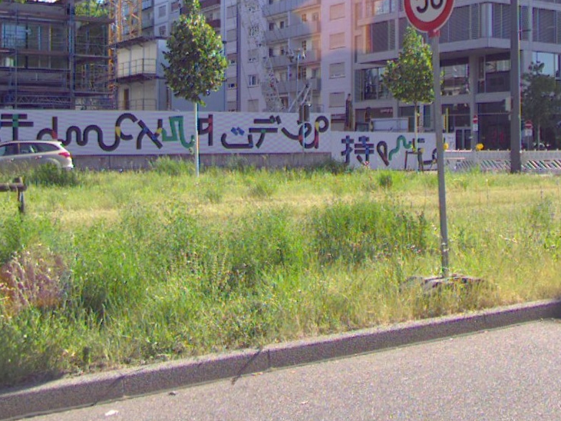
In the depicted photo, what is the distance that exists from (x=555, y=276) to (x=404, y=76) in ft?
76.8

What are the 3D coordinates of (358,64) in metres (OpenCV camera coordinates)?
(7.50, -13.78, 73.73)

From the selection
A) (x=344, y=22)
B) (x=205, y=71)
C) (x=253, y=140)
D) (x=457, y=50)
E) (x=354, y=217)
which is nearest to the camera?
(x=354, y=217)

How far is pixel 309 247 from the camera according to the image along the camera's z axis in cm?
784

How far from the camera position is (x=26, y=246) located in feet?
19.7

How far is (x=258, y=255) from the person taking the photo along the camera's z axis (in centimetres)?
735

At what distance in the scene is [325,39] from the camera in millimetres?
78017

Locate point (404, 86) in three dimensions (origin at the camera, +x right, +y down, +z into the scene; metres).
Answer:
(4.97, -4.89, 30.87)

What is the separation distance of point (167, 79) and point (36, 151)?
17.1 ft

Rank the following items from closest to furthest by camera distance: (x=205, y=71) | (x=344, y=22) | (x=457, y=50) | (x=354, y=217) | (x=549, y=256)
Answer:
(x=549, y=256) < (x=354, y=217) < (x=205, y=71) < (x=457, y=50) < (x=344, y=22)

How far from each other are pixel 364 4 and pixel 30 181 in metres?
50.8

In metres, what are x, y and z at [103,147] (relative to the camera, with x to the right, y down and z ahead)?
(-8.40, -2.84, 34.98)

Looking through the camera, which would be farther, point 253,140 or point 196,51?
point 253,140

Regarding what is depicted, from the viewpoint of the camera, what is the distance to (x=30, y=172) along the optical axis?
863 inches

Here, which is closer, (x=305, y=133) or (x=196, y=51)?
(x=196, y=51)

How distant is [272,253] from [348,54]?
69.4 metres

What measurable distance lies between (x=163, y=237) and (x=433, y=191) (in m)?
12.1

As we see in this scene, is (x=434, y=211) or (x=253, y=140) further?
(x=253, y=140)

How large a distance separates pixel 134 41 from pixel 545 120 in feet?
101

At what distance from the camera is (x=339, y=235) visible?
33.8 feet

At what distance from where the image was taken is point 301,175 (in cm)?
2346

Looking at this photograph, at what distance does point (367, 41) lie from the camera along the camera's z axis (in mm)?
66276

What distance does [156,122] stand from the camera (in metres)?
36.0
